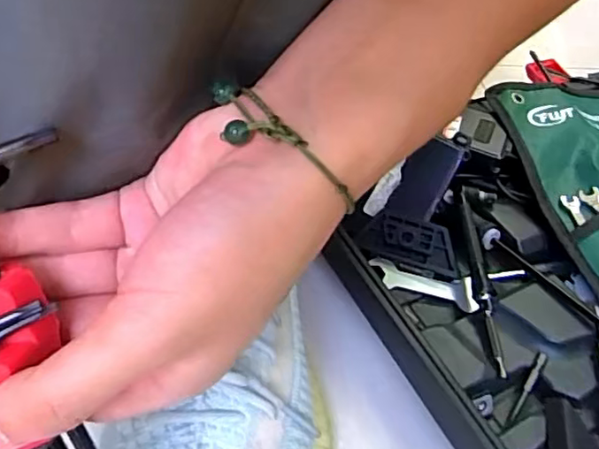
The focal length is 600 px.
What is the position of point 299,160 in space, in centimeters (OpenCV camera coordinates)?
(0.1, -2.0, 18.0)

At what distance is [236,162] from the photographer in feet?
0.613

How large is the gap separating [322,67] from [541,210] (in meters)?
0.301

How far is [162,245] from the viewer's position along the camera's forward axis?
17.7cm

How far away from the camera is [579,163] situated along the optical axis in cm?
44.8

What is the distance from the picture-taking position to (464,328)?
390 millimetres

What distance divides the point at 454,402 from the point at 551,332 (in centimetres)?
10.5

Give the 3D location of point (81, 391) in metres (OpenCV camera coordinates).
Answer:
(-0.056, 0.043, 0.176)

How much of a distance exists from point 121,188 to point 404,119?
0.106 meters

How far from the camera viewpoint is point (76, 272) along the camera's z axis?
213mm

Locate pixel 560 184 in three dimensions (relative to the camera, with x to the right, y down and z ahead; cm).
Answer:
(20.4, -3.1, 44.5)

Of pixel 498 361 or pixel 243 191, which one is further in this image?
pixel 498 361

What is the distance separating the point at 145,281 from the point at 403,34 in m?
0.112

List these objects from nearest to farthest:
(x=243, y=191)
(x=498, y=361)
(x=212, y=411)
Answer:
1. (x=243, y=191)
2. (x=212, y=411)
3. (x=498, y=361)

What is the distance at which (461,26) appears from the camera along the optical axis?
19.9 centimetres

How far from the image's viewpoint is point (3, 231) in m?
0.197

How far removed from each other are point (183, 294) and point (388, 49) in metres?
0.099

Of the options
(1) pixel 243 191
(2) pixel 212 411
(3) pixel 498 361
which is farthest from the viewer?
(3) pixel 498 361

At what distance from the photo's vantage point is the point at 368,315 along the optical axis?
15.64 inches

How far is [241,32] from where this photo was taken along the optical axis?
8.01 inches

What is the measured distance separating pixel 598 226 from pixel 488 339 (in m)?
0.127

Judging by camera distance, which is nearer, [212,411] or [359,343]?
[212,411]
